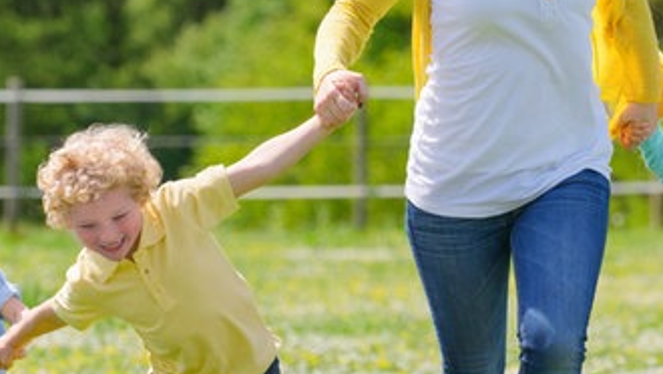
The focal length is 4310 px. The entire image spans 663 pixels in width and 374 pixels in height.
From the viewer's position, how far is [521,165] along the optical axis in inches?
428

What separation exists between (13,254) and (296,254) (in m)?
3.14

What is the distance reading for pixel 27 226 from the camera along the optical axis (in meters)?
43.5

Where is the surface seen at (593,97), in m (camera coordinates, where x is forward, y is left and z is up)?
(11.12, -0.68, 0.23)

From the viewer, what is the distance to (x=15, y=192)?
38.6m

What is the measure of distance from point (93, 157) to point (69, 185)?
107 mm

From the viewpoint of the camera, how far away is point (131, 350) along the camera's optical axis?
23124mm

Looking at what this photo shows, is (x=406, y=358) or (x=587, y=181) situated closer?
(x=587, y=181)

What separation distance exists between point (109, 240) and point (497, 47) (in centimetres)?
109

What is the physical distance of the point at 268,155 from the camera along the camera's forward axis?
10787 mm

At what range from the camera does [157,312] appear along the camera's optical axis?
35.9 feet

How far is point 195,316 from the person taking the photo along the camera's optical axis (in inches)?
432

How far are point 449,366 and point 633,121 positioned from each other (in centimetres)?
103

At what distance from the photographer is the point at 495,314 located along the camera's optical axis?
11251 mm

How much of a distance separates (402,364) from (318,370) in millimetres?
583

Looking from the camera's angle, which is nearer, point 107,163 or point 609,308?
point 107,163

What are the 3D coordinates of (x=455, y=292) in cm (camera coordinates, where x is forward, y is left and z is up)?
(1108, -32, -27)

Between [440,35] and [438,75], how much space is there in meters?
0.10

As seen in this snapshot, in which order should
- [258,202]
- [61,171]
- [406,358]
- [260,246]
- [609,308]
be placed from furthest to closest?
[258,202] > [260,246] > [609,308] > [406,358] > [61,171]

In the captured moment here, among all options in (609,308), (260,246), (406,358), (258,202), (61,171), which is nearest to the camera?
(61,171)

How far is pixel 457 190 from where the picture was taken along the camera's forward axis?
36.0ft

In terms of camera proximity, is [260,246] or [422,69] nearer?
[422,69]

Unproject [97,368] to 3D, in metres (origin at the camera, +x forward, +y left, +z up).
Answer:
(21.49, 1.16, -0.90)
